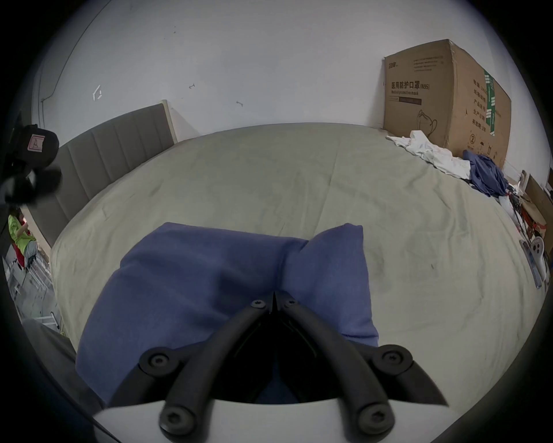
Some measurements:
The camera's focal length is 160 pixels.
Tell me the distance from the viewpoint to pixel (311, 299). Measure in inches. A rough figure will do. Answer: approx. 4 in
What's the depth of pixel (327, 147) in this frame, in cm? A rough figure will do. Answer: approx. 42 cm
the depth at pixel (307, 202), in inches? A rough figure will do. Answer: approx. 9 in
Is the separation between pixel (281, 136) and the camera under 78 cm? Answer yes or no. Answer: yes
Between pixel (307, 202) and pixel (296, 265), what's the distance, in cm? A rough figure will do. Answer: approx. 12 cm
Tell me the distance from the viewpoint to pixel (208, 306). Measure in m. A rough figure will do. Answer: approx. 0.11 m
